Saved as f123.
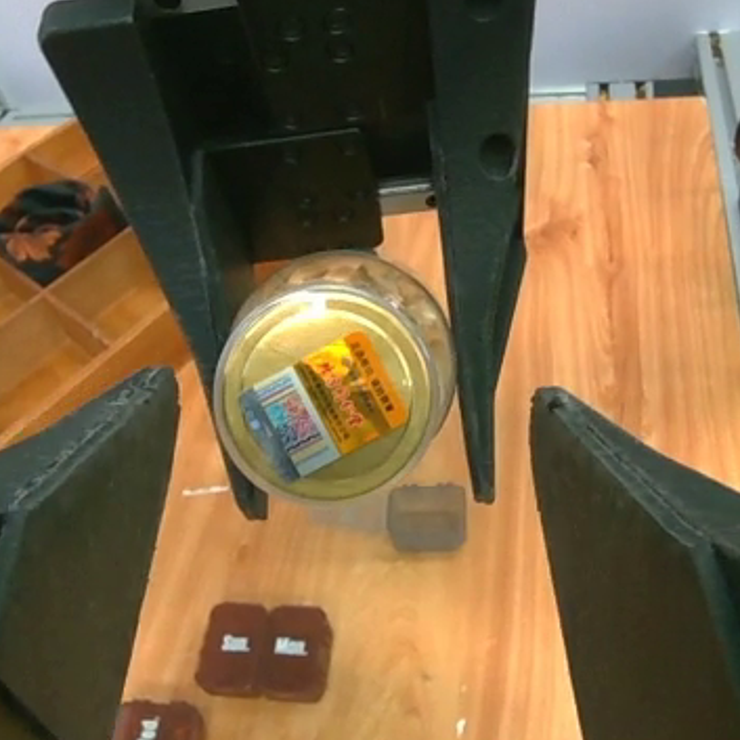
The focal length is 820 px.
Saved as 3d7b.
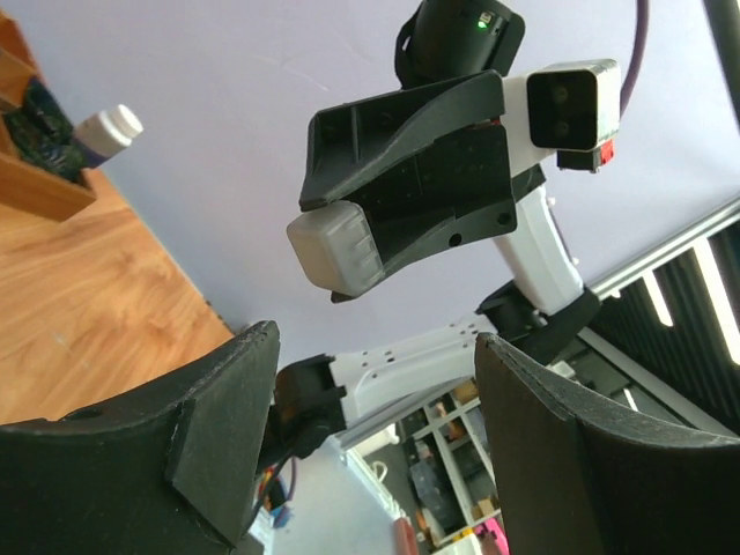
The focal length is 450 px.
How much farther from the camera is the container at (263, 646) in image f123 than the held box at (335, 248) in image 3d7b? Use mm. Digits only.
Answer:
187
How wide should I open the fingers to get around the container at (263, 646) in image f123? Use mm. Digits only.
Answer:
37
